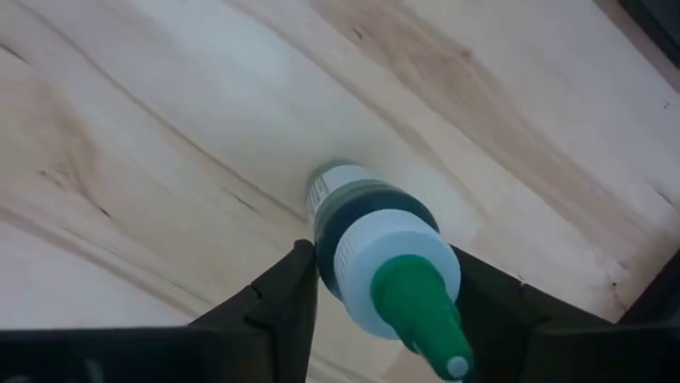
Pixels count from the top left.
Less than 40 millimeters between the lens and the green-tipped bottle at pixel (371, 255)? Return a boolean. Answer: false
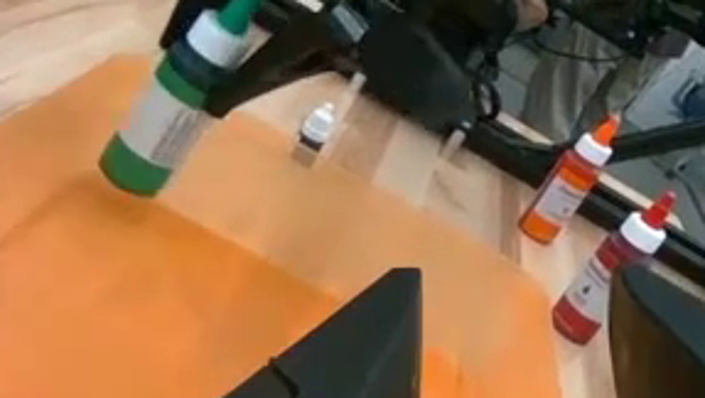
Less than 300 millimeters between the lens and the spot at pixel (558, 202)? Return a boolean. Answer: false
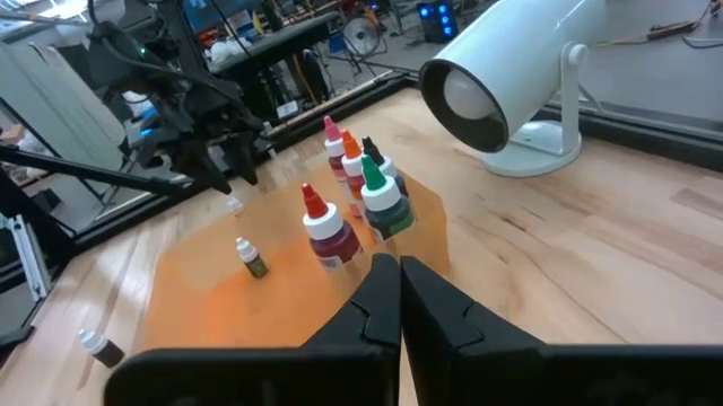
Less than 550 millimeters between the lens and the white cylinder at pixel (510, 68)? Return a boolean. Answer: true
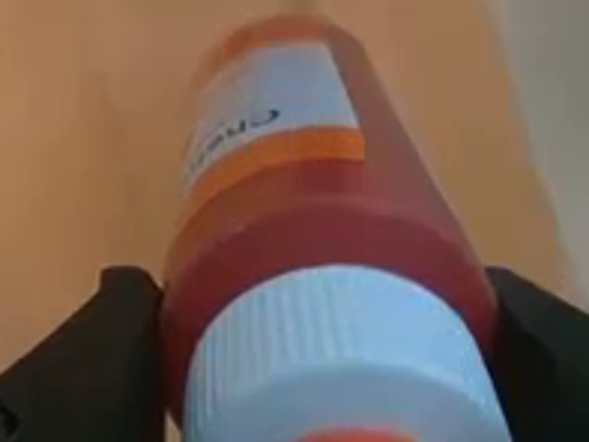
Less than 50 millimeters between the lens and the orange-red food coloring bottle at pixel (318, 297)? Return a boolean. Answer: false
